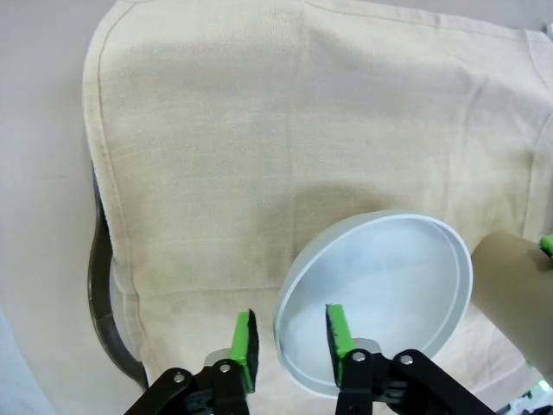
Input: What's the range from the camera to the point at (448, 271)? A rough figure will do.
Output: I'd say 17cm.
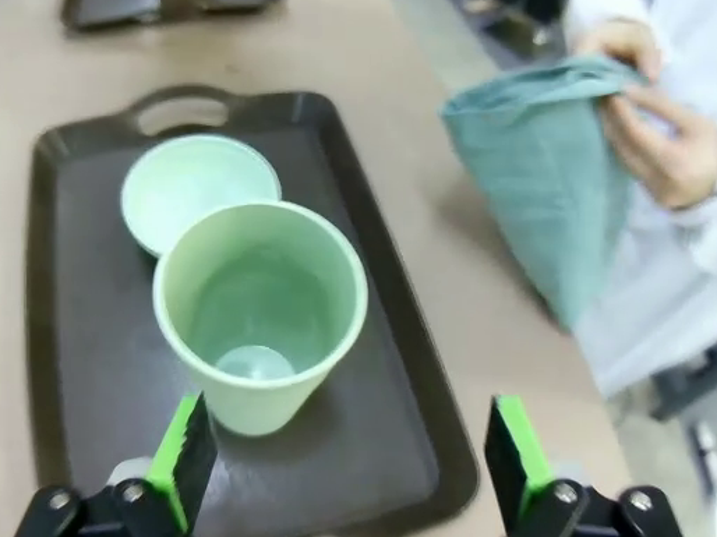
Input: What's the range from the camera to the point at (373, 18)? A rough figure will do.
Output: I'd say 59cm.
